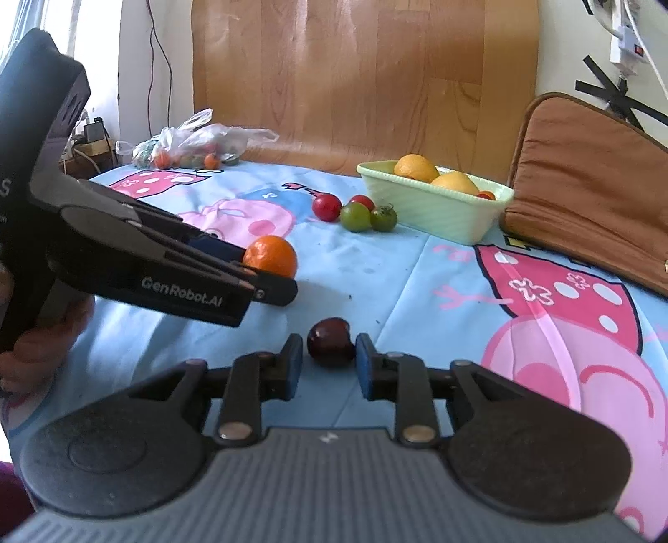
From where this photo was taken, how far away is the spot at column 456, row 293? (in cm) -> 21.7cm.
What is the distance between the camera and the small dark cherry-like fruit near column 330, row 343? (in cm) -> 14.2cm.
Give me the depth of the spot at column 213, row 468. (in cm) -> 4.4cm.
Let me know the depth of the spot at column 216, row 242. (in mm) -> 196mm.
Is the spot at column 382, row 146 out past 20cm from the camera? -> Yes.
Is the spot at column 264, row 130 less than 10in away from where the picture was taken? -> No.
